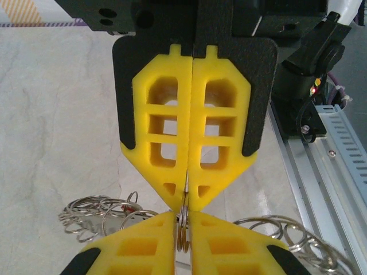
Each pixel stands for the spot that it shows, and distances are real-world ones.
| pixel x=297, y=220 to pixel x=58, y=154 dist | 35.0 centimeters. |
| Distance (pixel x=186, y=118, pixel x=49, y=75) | 48.2 centimeters. |
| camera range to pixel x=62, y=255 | 26.1 centimeters. |
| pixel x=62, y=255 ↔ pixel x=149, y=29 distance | 28.7 centimeters. |
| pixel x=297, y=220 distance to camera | 28.0 centimeters. |
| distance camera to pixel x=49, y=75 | 45.8 centimeters. |
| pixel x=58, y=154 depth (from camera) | 34.4 centimeters. |
